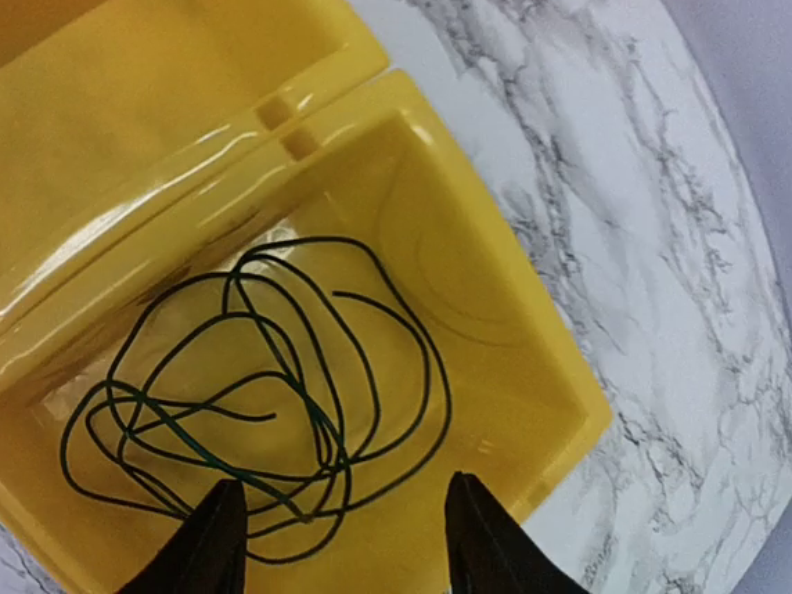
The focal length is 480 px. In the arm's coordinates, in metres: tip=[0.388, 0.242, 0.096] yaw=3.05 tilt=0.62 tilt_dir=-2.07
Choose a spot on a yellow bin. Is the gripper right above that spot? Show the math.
Yellow bin: at (186, 117)
Spot straight below the gripper: (286, 420)
Gap right in the picture ≈ -0.040 m
Gap up in the picture ≈ 0.114 m
Picture right, in the arm's axes = (cos(yaw), sin(yaw)) = (cos(3.05), sin(3.05)) = (-0.996, 0.091)
Picture up, in the arm's axes = (-sin(yaw), cos(yaw)) = (-0.091, -0.996)
Move = gap right · picture right + gap up · picture up = -0.040 · (-0.996, 0.091) + 0.114 · (-0.091, -0.996) = (0.029, -0.117) m
New position = tip + move = (0.388, 0.242) + (0.029, -0.117) = (0.417, 0.125) m
Distance to move = √(0.029² + (-0.117)²) = 0.121 m
Lined up (within 0.02 m)? 0.121 ≥ 0.02, so no
